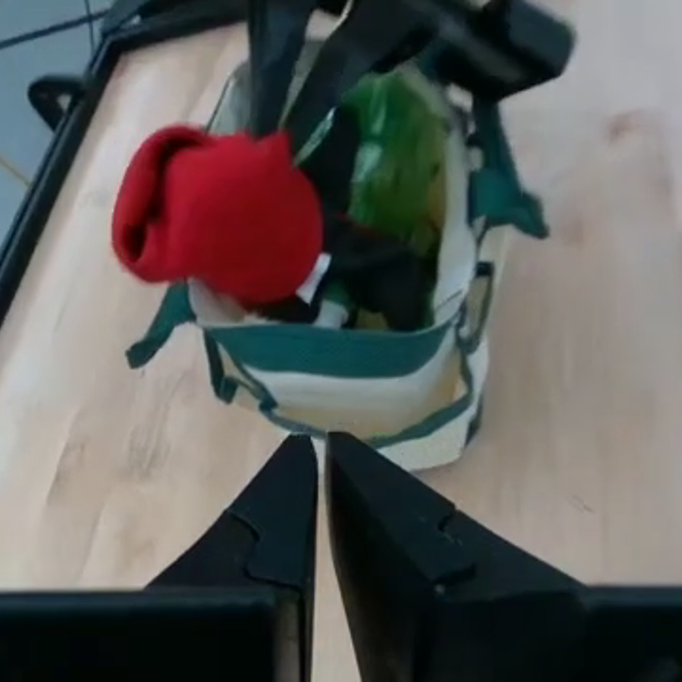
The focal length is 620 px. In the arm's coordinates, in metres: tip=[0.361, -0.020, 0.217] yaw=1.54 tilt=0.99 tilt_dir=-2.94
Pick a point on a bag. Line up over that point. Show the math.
Bag: pixel (374, 385)
Where the gripper would land: (439, 645)
Offset right in the picture ≈ 0.000 m
Offset up in the picture ≈ 0.073 m
Picture right, in the arm's axes = (cos(yaw), sin(yaw)) = (cos(1.54), sin(1.54)) = (0.031, 1.000)
Picture up, in the arm's axes = (-sin(yaw), cos(yaw)) = (-1.000, 0.031)
Move = offset right * picture right + offset up * picture up = 0.000 * (0.031, 1.000) + 0.073 * (-1.000, 0.031) = (-0.073, 0.002) m
Goal = tip + move = (0.361, -0.020) + (-0.073, 0.002) = (0.288, -0.018) m
Distance to move = sqrt((-0.073)^2 + 0.002^2) = 0.073 m
Lined up already (within 0.02 m)? 0.073 >= 0.02, so no
